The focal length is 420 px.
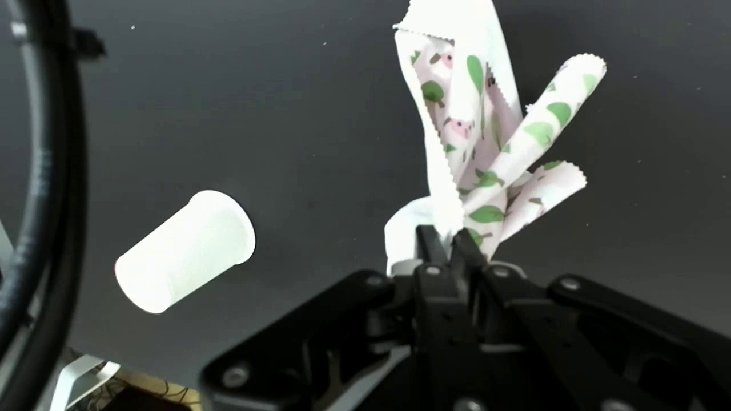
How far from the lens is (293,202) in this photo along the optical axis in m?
0.411

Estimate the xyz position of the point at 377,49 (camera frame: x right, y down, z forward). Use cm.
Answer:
(0.7, -12.0, 31.8)

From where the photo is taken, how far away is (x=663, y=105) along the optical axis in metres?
0.268

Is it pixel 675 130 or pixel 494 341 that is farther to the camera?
pixel 675 130

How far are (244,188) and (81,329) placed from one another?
0.478 meters

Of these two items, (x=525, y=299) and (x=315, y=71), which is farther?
(x=315, y=71)

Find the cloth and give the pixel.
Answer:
(474, 126)

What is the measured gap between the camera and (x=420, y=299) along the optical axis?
4.24 inches

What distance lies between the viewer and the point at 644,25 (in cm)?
25.5

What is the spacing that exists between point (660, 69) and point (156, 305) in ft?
1.394

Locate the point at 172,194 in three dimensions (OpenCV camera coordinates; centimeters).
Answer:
(-21.7, -1.5, 46.7)

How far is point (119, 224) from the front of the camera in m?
0.525

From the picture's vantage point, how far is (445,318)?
3.84 inches

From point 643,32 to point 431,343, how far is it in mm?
266

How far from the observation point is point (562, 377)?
7.8cm

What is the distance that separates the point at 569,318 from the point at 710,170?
254mm

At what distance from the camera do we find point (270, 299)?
0.485 meters

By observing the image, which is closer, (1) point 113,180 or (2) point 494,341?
(2) point 494,341
